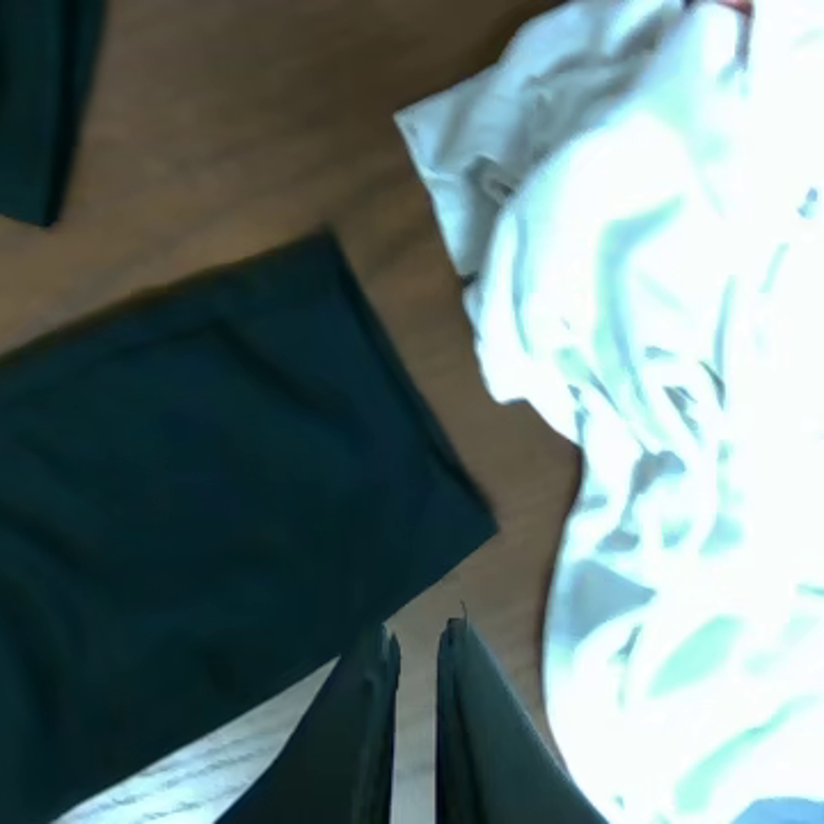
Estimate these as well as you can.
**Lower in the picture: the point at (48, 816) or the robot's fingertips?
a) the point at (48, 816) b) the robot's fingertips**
a

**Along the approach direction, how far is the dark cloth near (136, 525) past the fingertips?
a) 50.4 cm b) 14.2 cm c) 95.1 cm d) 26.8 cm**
b

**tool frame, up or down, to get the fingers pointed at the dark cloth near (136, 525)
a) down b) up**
a

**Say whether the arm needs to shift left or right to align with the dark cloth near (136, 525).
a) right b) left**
b

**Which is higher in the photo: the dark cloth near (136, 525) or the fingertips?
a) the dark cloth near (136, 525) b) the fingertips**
a

